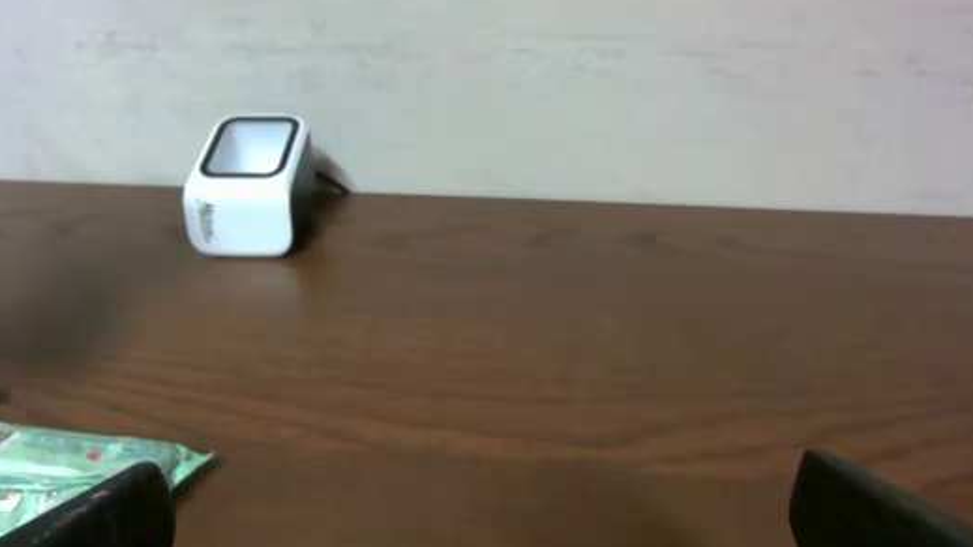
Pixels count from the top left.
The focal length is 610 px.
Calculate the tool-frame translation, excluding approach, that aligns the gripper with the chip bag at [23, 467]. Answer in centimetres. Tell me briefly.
Go 20.5 cm left and 11.5 cm down.
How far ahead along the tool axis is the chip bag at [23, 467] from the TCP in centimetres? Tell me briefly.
Still 14.3 cm.
